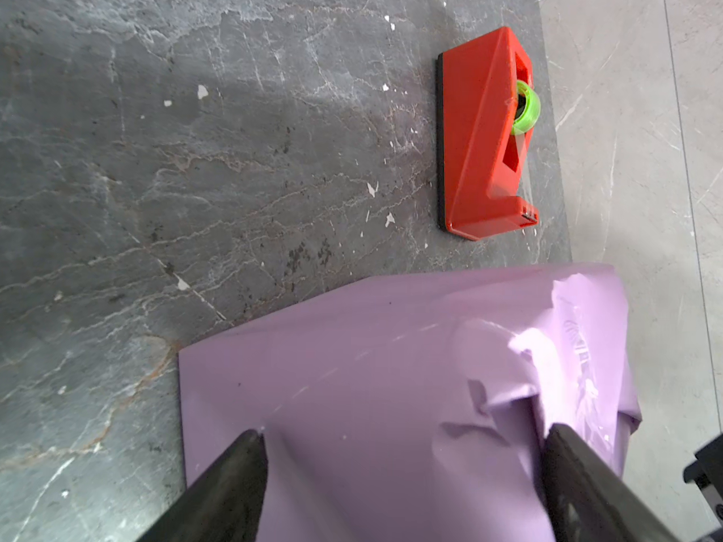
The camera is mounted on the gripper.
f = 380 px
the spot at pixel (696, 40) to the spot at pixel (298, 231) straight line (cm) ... 70.1
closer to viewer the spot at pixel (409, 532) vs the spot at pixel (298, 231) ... spot at pixel (409, 532)
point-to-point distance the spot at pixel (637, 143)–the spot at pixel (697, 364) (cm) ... 35.7
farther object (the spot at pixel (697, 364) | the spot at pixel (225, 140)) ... spot at pixel (697, 364)
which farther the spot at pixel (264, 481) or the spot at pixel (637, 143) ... spot at pixel (637, 143)
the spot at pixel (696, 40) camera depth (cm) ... 50.5
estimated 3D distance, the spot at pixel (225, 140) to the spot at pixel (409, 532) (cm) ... 15.8
